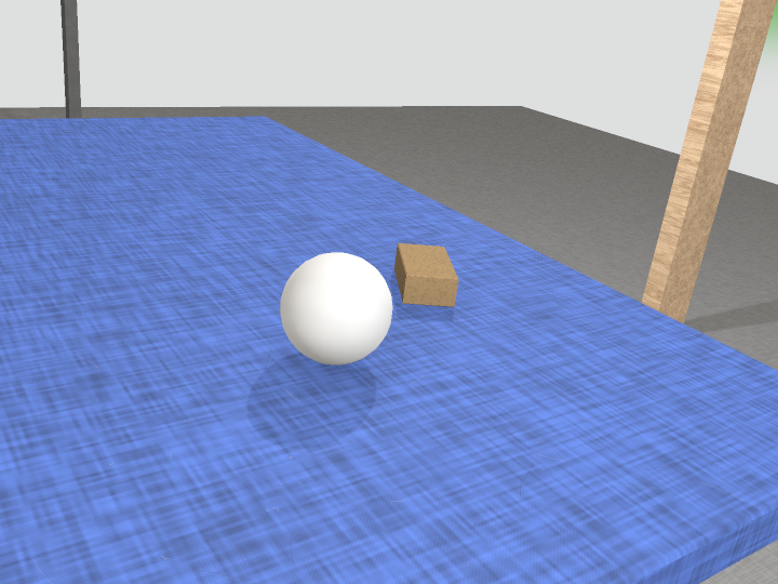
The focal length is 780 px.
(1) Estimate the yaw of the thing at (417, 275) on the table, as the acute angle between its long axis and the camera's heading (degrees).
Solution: 8
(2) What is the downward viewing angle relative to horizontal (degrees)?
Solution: 23
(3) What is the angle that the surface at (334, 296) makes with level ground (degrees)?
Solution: 54
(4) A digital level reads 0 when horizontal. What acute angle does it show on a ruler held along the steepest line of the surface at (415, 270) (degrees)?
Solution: 2
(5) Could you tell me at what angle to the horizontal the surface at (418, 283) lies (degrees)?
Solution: 90
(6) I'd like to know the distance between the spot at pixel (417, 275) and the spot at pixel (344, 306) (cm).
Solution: 13.5
